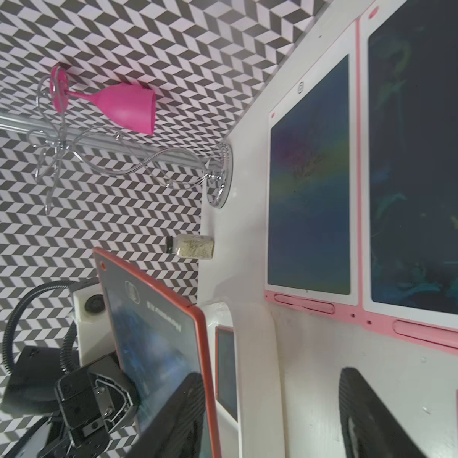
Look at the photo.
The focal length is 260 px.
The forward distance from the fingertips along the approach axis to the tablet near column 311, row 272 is 17.9 cm.
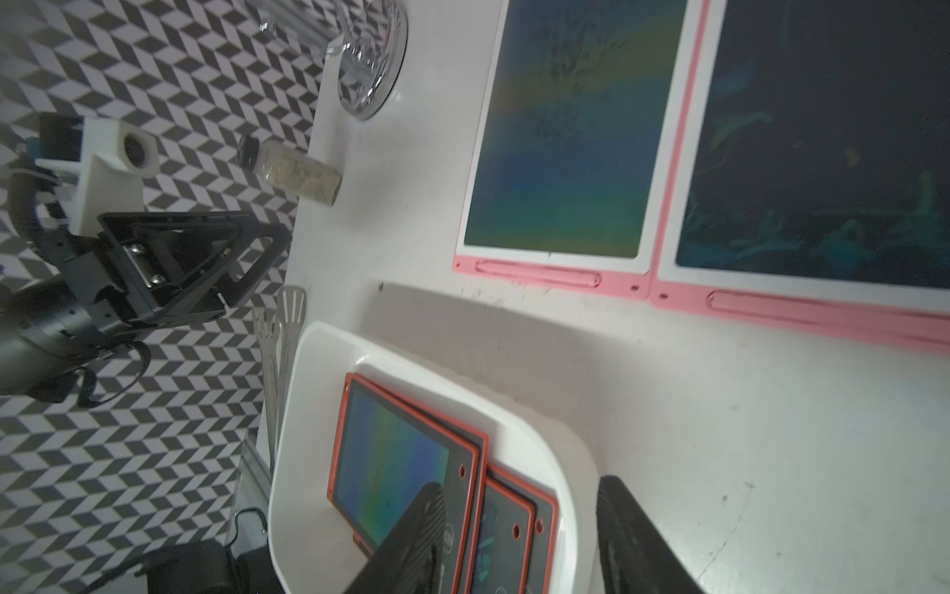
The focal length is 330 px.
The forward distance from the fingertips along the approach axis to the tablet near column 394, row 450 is 16.4 cm.
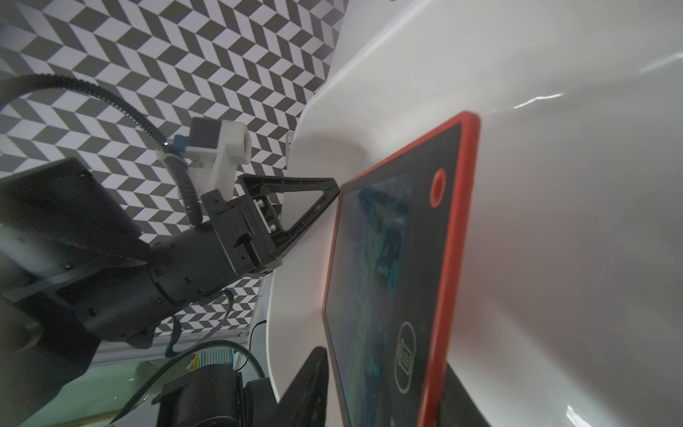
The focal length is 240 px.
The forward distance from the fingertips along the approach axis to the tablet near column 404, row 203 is 2.5 cm.
